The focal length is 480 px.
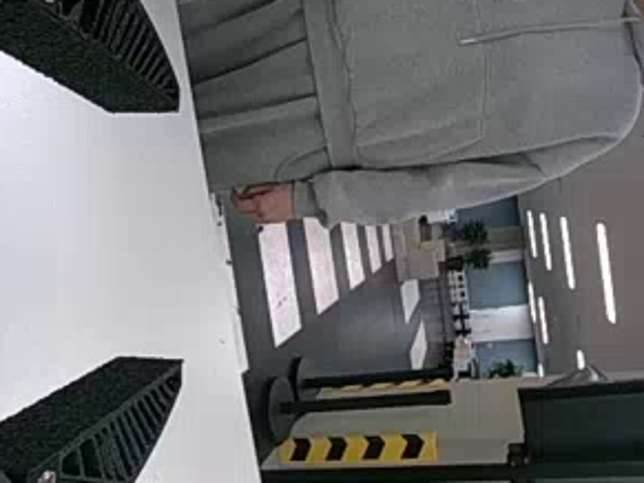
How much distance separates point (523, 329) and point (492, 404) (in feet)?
37.785

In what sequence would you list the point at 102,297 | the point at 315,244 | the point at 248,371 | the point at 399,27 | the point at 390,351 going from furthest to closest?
the point at 390,351, the point at 315,244, the point at 248,371, the point at 399,27, the point at 102,297

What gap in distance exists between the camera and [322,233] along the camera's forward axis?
3601mm

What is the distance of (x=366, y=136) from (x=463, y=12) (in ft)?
0.725

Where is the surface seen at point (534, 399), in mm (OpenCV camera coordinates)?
(680, 507, 1493)

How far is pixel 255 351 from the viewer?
7.803ft

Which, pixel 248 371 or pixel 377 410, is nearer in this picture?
pixel 248 371

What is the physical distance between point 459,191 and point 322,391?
99.63 inches

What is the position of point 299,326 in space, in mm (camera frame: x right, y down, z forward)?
(-129, 519, 2961)

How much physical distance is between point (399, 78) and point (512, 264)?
44.307 ft

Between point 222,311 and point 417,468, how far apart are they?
112.2cm

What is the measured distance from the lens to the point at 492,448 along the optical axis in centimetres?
222.3

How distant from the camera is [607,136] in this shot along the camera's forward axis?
0.702 metres

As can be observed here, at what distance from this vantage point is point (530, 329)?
42.381 feet

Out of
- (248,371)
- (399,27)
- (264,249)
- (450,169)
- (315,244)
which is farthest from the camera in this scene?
(315,244)

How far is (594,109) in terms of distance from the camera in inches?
26.85

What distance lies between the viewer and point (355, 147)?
2.489ft

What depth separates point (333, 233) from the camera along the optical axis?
3.854 meters

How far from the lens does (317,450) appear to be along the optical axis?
241.2 centimetres

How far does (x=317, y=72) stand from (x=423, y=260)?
6.220 metres

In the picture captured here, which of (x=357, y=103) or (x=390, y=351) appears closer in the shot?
(x=357, y=103)

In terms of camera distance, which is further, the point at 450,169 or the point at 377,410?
the point at 377,410

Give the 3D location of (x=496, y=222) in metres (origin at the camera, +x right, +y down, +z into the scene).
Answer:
(4.824, -0.517, 12.915)
